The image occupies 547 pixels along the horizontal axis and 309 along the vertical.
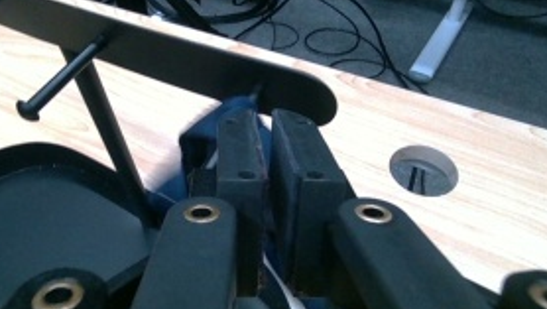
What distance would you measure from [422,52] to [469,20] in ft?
1.03

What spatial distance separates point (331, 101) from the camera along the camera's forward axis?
0.431 feet

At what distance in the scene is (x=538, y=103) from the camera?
1.33 meters

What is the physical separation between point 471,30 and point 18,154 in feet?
5.20

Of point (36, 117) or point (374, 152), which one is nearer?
point (36, 117)

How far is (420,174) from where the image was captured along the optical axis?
14.01 inches

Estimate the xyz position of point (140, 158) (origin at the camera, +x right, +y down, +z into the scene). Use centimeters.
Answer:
(-11.2, 0.3, 35.3)

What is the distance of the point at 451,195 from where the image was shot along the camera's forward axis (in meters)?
0.33

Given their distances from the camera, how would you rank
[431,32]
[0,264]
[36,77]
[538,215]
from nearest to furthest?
[0,264], [538,215], [36,77], [431,32]

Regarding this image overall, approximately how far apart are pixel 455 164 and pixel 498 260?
79mm

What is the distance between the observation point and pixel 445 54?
146.9cm

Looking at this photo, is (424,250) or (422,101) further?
(422,101)

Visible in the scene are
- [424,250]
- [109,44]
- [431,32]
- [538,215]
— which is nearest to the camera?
[424,250]

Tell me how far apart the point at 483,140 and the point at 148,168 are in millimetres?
271

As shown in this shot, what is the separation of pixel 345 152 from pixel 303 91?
229 mm

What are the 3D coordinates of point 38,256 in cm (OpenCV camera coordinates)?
(-16.7, 7.3, 29.2)

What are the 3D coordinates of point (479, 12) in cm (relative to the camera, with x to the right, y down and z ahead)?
(75.1, -52.3, 162.7)

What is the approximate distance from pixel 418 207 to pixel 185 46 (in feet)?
0.78

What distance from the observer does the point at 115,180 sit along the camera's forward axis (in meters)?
0.31

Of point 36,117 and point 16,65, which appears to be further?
point 16,65

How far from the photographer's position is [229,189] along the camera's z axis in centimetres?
7.8

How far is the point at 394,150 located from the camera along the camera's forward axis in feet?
1.17

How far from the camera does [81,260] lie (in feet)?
0.95
